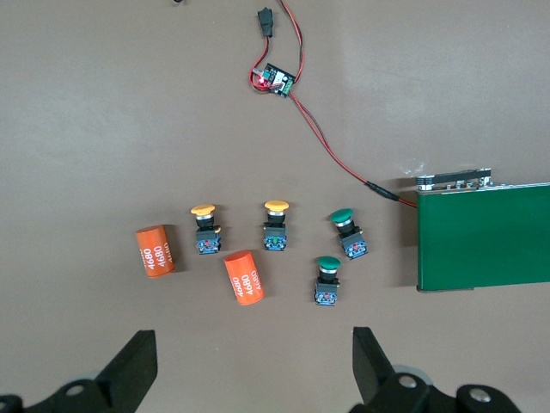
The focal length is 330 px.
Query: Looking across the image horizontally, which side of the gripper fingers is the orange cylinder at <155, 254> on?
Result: Left.
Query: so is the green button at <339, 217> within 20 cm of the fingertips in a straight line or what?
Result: No.
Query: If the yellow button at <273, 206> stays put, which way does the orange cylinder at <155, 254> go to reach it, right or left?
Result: Right.
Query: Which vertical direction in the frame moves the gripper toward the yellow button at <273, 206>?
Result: Up.
